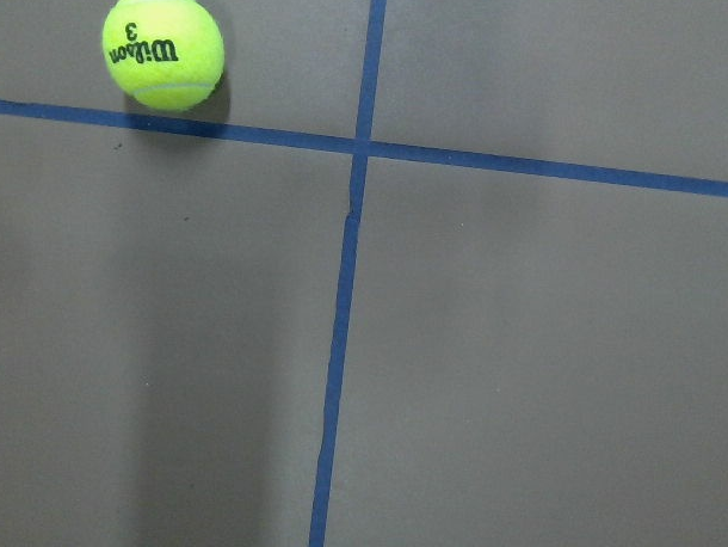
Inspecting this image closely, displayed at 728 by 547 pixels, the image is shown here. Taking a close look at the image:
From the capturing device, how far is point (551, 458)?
1.204ft

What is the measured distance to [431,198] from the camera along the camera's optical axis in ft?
1.193

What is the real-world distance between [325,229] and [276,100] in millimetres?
90

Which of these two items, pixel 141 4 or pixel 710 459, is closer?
pixel 141 4

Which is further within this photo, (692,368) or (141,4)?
(692,368)

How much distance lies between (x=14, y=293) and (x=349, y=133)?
0.245 meters

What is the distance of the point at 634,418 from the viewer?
36.6 centimetres

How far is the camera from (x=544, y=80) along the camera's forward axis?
14.24 inches

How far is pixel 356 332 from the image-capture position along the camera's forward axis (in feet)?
1.200

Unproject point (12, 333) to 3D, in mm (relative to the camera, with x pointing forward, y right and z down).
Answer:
(366, -232, 40)

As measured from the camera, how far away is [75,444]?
1.207 feet

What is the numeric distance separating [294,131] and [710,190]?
278mm

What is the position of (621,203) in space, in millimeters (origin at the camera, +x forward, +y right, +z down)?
(363, 170, -46)

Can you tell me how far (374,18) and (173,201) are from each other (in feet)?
0.585

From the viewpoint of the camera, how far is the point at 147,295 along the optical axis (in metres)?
0.366

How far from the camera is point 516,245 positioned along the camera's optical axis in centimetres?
36.4

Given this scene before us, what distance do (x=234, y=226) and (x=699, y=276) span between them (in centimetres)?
31.0

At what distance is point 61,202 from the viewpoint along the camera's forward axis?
36.5 centimetres

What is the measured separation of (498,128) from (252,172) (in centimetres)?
16.5

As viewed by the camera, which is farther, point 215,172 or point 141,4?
point 215,172

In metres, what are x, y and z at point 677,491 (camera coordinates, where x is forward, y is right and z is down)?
(0.367, 0.209, 0.146)
